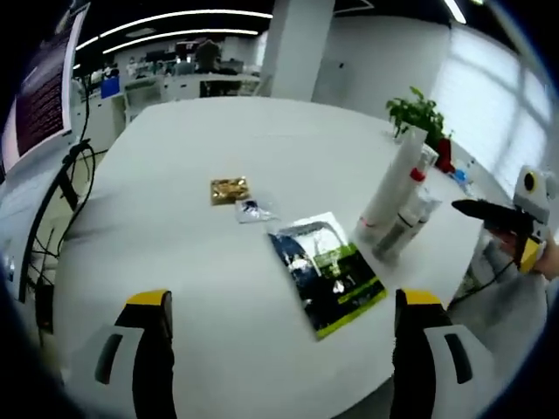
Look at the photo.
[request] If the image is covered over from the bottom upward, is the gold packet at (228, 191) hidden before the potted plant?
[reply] yes
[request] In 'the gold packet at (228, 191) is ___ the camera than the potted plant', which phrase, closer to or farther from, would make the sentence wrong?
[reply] farther from
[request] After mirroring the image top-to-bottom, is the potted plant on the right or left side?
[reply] right
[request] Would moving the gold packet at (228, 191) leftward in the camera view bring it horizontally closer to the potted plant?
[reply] no
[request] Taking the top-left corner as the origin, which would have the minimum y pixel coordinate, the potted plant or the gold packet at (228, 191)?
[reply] the potted plant
